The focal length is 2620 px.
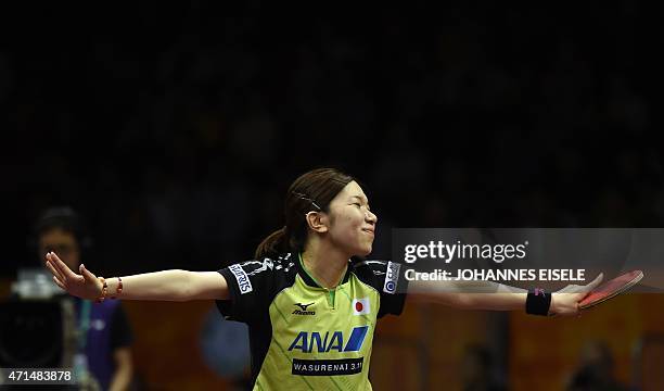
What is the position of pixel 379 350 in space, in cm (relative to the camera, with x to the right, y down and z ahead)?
(31, 103, 1741)

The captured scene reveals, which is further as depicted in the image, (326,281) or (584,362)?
(584,362)

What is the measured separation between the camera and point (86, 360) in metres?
14.5

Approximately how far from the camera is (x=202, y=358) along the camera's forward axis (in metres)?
18.0

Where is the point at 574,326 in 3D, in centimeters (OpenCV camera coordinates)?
(159, 86, 1719)

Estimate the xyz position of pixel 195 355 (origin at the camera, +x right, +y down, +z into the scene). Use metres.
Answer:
(-0.94, 1.10, 18.02)

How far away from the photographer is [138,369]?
17.9 m

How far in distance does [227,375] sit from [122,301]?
5.27 ft

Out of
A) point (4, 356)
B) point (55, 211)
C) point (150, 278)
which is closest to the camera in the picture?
point (150, 278)

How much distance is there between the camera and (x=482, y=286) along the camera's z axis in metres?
11.2

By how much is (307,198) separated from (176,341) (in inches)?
286

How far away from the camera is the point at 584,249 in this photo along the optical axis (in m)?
12.4

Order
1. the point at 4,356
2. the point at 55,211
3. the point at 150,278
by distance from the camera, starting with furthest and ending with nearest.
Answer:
the point at 55,211 > the point at 4,356 > the point at 150,278

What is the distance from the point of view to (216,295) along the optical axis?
10.6 m

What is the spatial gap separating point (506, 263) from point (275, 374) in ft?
6.11

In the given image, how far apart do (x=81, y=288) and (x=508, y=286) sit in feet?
7.94

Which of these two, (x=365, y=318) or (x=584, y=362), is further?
(x=584, y=362)

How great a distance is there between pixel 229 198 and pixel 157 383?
3479 mm

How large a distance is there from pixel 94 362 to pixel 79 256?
0.66 meters

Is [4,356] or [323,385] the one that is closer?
[323,385]

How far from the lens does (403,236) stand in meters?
12.3

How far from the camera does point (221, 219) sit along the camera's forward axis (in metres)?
21.1

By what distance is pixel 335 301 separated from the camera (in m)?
10.7
